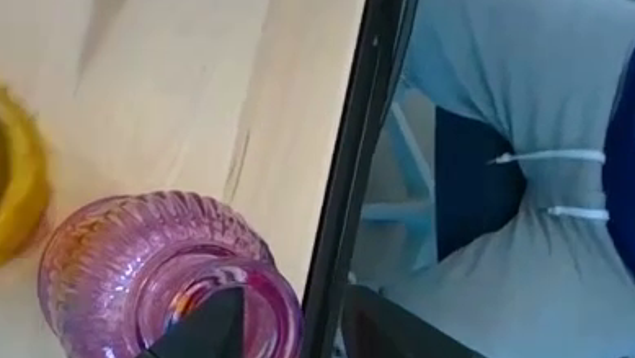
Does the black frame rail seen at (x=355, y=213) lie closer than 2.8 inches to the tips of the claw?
no
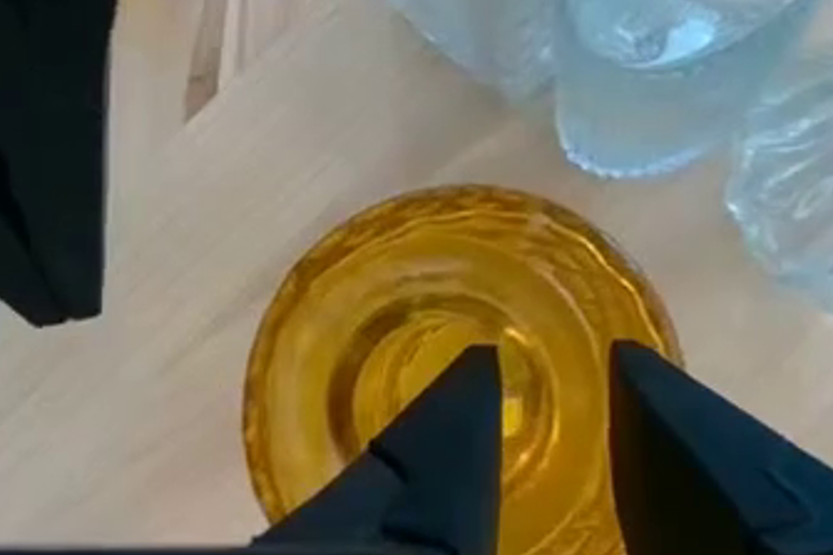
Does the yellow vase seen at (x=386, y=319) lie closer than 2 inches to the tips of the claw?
yes
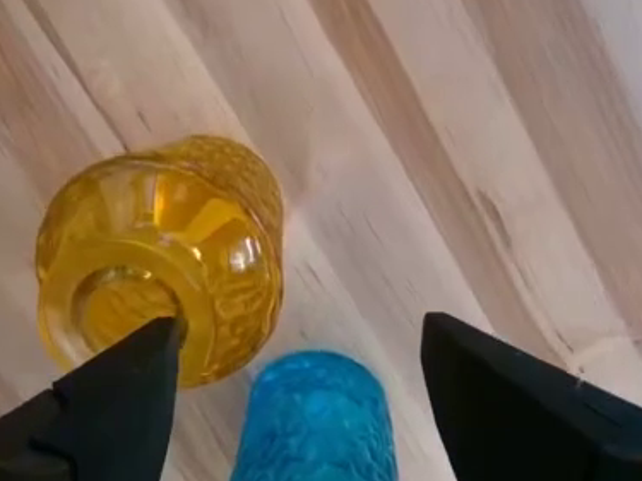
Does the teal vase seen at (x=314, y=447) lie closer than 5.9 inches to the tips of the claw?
yes
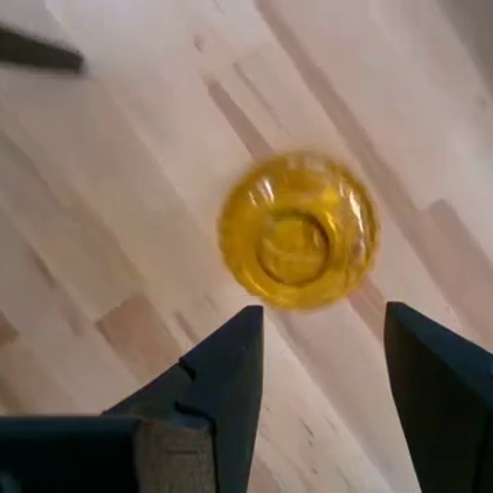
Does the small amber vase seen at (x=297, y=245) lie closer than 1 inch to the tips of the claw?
no
